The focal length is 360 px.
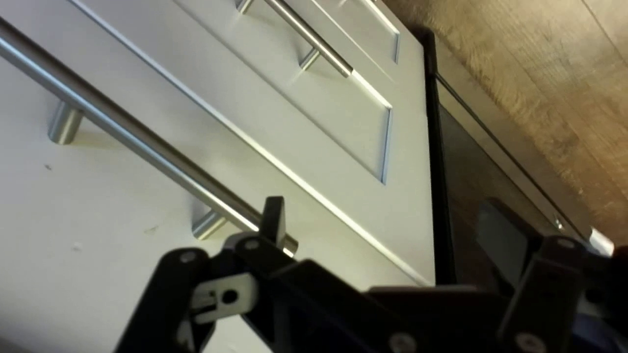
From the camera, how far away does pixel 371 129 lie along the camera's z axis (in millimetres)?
400

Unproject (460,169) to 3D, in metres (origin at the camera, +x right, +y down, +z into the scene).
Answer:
(0.196, -0.010, 0.485)

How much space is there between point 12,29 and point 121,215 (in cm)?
8.2

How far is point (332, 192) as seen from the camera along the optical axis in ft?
0.923

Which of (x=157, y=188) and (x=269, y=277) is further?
(x=157, y=188)

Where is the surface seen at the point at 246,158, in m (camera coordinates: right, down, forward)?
(-0.047, -0.013, 0.244)

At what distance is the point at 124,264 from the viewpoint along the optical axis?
15.7 centimetres

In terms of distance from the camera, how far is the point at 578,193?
1.057m

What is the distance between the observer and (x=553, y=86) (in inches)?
35.69

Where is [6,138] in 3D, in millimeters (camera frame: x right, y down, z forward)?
(-129, -16, 150)

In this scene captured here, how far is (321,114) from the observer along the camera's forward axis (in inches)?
13.47

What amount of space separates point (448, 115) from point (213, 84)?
0.438 meters

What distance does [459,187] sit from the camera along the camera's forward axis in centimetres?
44.8

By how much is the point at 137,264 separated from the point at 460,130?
54.3 centimetres

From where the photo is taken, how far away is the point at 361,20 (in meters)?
0.596

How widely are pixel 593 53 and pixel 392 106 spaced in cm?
69.5

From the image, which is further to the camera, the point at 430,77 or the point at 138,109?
the point at 430,77

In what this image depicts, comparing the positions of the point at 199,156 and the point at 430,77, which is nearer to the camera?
the point at 199,156

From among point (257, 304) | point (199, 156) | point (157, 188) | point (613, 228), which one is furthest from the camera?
point (613, 228)

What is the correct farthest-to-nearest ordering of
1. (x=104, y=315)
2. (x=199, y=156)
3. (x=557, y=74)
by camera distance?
(x=557, y=74) > (x=199, y=156) > (x=104, y=315)

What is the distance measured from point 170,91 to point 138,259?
0.115m

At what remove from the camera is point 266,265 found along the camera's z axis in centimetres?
10.5

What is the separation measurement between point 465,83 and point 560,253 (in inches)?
30.29
